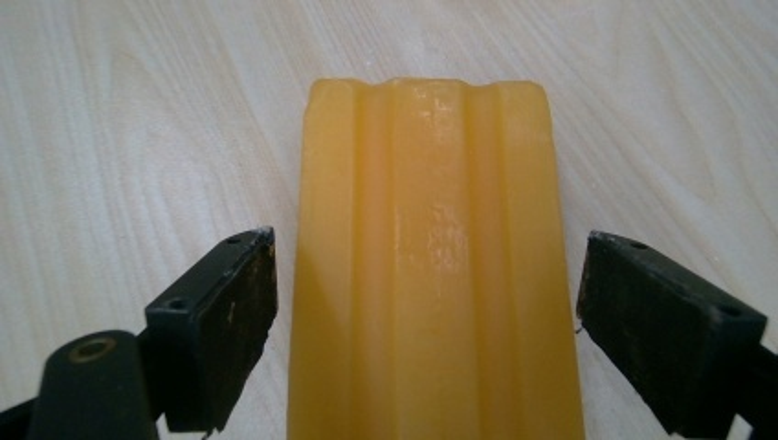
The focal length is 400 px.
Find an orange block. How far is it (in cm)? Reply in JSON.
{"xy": [433, 345], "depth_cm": 9.9}
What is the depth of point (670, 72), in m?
0.151
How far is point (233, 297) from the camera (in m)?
0.072
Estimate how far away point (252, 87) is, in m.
0.147
